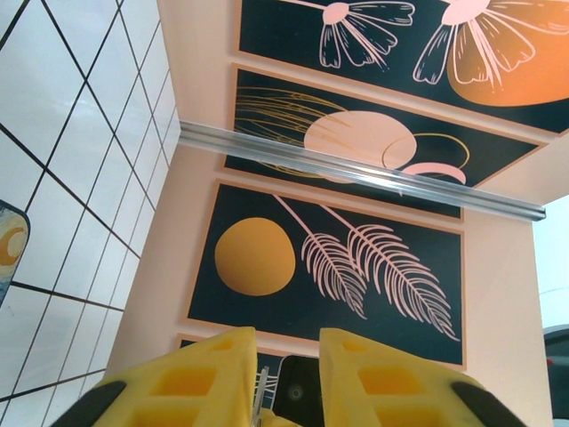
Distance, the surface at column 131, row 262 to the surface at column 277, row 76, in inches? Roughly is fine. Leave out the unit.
17

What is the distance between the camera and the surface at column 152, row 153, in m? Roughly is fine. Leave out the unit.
0.61

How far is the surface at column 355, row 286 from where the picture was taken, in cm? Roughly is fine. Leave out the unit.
79

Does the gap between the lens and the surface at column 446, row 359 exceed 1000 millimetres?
No.

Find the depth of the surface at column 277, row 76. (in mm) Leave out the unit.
637

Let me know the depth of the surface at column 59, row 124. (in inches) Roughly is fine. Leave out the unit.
13

